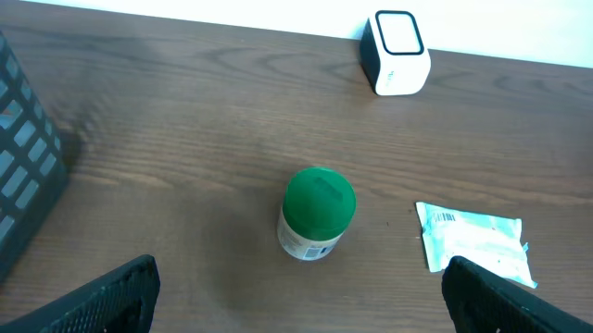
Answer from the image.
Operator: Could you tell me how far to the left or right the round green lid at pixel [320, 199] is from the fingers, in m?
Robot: Something like 0.019 metres right.
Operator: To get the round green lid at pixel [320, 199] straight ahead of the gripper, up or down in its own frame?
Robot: To aim directly at the round green lid at pixel [320, 199], the end effector must shift, in its own frame, down.
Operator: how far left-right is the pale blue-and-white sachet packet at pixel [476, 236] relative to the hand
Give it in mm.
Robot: 205 millimetres right, approximately.
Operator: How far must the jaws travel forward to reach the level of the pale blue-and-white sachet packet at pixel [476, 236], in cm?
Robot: The pale blue-and-white sachet packet at pixel [476, 236] is 20.4 centimetres ahead.
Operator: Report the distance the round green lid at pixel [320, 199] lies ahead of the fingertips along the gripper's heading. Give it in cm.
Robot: It's 15.9 centimetres.
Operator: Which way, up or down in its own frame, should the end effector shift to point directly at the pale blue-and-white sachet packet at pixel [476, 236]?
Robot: In the gripper's frame, the vertical direction toward the pale blue-and-white sachet packet at pixel [476, 236] is down.
